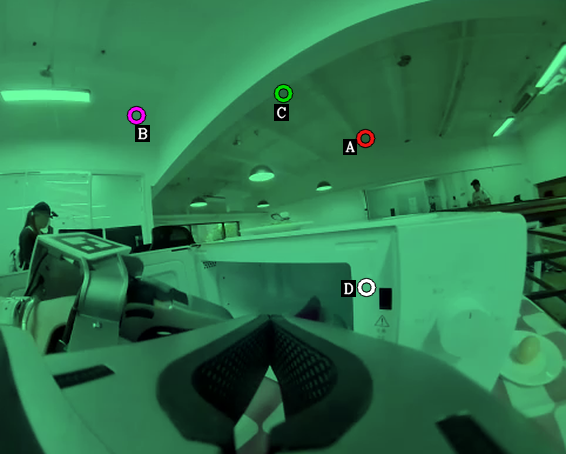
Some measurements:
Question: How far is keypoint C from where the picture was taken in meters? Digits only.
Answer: 2.59

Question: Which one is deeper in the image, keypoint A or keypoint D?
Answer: keypoint A

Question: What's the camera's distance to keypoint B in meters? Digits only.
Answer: 2.37

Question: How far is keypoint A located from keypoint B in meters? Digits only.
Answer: 5.14

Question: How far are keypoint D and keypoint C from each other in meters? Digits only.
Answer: 3.34

